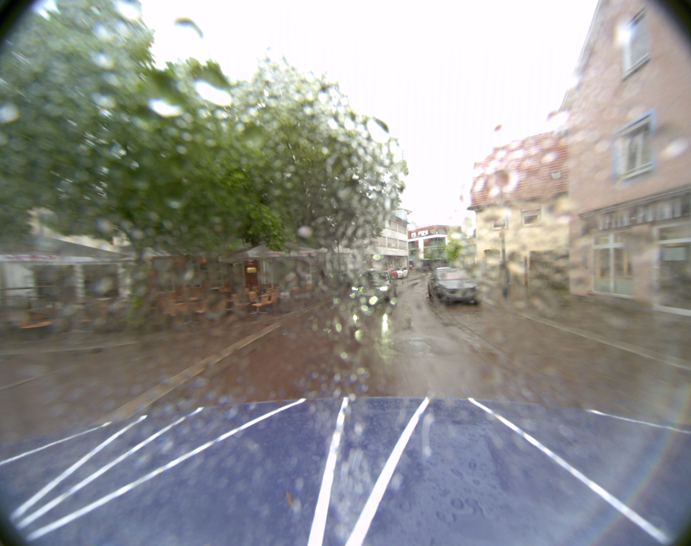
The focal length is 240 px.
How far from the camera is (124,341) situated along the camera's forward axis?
20.9 ft

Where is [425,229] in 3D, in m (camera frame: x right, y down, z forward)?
(24.56, -14.32, 75.62)

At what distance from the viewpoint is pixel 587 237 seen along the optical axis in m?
8.18

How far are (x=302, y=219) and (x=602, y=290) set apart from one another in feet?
44.2

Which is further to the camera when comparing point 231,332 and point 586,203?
point 586,203

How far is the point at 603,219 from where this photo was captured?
7715 millimetres

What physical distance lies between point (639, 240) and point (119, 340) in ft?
47.0

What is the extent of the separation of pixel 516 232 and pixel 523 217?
1.10 meters

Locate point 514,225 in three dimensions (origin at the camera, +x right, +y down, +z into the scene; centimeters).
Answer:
(1199, -360, 1736)

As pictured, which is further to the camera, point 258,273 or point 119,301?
point 258,273

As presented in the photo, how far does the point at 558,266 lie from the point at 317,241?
43.1 ft

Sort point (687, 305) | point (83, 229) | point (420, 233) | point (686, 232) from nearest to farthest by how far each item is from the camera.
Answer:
point (686, 232)
point (83, 229)
point (687, 305)
point (420, 233)

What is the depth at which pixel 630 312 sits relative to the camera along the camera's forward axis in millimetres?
6908

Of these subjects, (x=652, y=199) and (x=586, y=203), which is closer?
(x=652, y=199)

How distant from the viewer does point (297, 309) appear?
33.4 feet

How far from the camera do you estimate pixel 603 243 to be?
25.9 ft

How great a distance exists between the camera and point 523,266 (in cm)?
1448

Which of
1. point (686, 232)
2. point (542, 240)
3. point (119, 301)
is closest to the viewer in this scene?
point (686, 232)

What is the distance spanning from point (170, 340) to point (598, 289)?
1327cm

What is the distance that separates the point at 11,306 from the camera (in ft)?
33.1

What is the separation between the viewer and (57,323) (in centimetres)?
720

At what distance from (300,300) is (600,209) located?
1228 centimetres

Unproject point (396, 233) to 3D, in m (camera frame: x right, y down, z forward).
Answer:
(7.62, -6.52, 37.37)
